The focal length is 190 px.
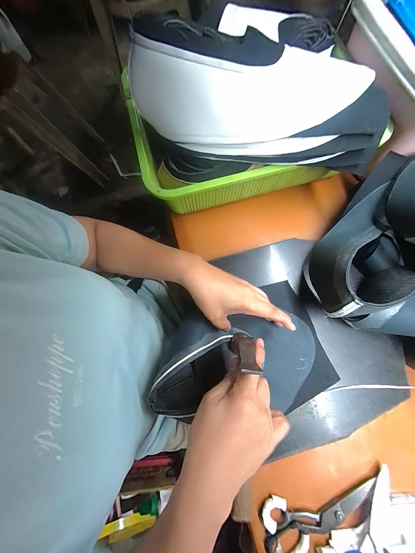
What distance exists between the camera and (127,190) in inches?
37.03

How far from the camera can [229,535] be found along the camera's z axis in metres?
0.453

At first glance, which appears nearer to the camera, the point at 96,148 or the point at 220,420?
the point at 220,420

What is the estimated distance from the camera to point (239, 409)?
0.621 feet

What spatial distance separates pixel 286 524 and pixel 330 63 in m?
0.603

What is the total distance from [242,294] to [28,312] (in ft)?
0.738

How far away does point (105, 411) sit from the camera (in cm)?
21.7

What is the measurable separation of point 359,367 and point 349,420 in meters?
0.077

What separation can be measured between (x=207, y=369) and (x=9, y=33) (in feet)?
6.725

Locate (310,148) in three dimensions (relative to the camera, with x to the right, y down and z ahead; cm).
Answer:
(13.8, -17.0, 26.1)

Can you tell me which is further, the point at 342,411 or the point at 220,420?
the point at 342,411

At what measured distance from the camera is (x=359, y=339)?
0.309 m

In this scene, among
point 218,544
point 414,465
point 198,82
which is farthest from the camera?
point 218,544

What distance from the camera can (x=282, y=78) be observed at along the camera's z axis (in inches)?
9.19

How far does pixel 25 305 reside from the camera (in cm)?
18.2

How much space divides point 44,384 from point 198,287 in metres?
0.179

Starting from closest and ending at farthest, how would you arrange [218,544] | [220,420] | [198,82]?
[220,420] → [198,82] → [218,544]

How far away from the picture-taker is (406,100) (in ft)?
0.928

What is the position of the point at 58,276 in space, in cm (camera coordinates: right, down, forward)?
(-16.4, 0.2, 21.7)

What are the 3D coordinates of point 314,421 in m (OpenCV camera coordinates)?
(0.160, 0.217, 0.282)

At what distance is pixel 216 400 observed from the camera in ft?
0.671

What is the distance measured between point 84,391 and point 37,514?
0.276ft
